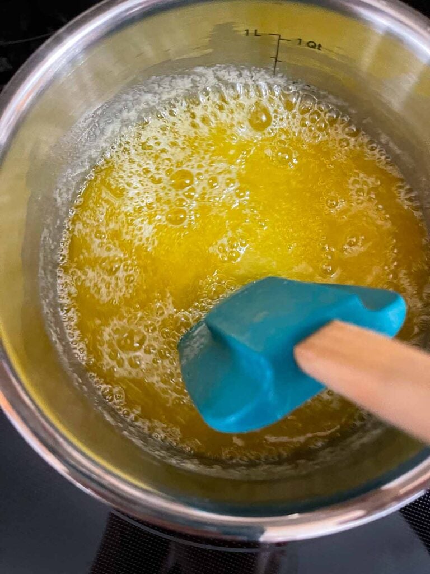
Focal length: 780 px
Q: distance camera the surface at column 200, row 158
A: 34.9 cm, roughly.
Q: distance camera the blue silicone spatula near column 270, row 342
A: 24.5 cm, roughly.
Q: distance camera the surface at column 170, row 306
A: 33.3 cm, roughly.
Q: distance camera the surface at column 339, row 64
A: 32.8 cm, roughly.
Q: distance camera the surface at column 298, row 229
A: 34.2 cm, roughly.
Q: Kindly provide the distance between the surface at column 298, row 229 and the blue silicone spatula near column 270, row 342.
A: About 10.7 cm apart.
